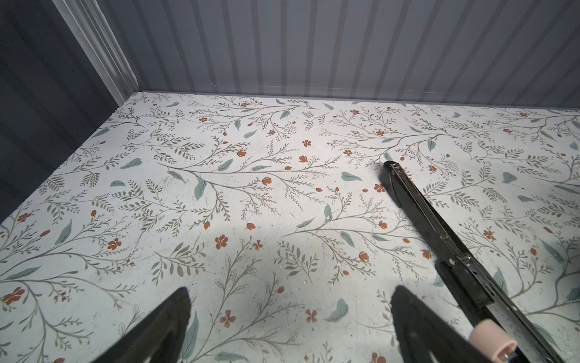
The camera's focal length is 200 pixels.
> Depth of the black stapler at pixel x=439, y=239 from the viewer in m? Digits only.
0.234
> How far is the black stapler at pixel x=439, y=239 located from the point at x=104, y=329 in m? Digits only.
0.361
> Based on this photo, what's the distance between the point at x=327, y=110 and the point at x=406, y=39 in m? Digits only.
0.203
> For this image, determine the depth of the point at x=123, y=303. In m, please. Digits only.
0.209
> farther from camera: the point at x=406, y=39 than the point at x=104, y=329? Answer yes or no.
yes
> i need the depth for the point at x=327, y=110
In m, please. Digits only.
0.438
> Straight-line distance, the point at x=155, y=47 to the point at x=418, y=123 in m? Digits only.
0.582
> Is the point at x=418, y=123 nearer the camera than the point at x=222, y=90, or is it the reverse?
point at x=418, y=123
